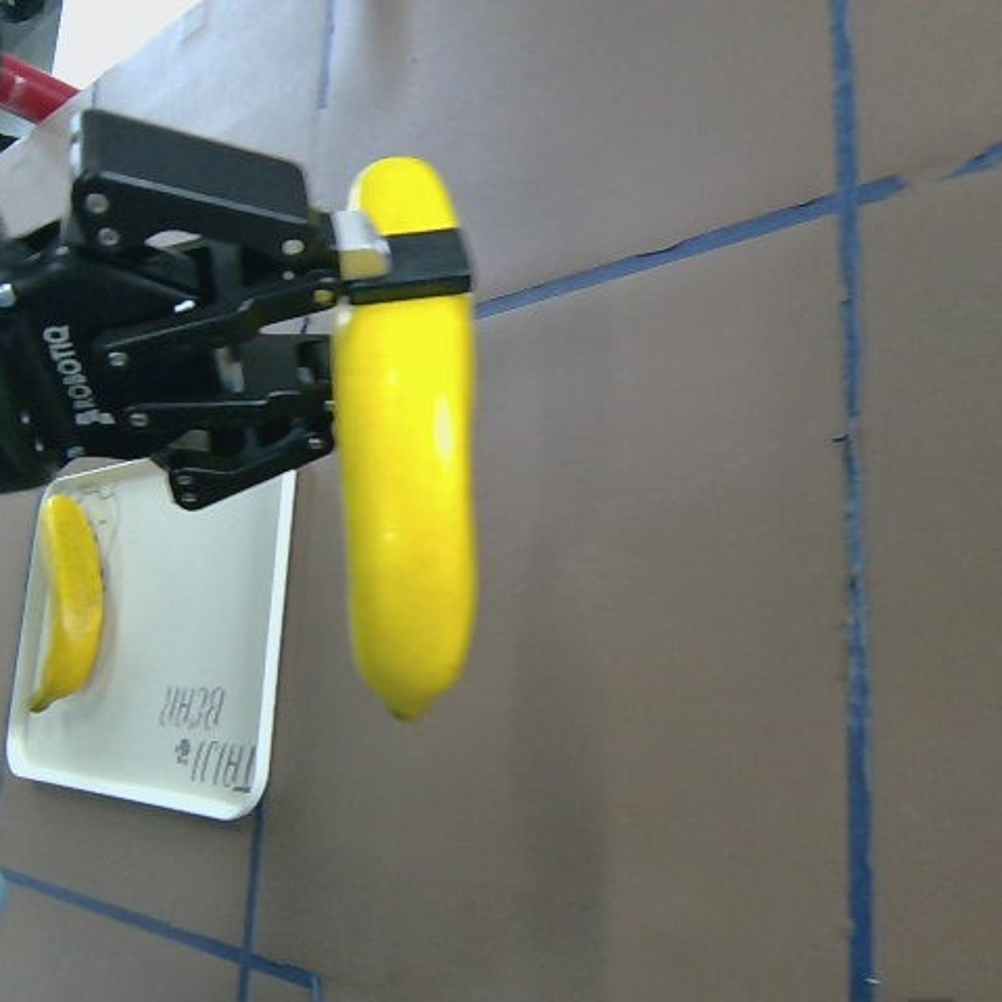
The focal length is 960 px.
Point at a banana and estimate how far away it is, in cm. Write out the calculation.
Location: (69, 543)
Endpoints: (64, 695), (75, 501)
Apparent size = √((75 − 64)² + (695 − 501)²) = 194 px
Actual size ≈ 16.8 cm
Distance from the camera = focal length × actual size / apparent size = 960 × 16.8 / 194 = 83.1 cm
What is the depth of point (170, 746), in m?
0.713
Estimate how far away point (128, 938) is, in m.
0.709
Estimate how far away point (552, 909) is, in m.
0.475
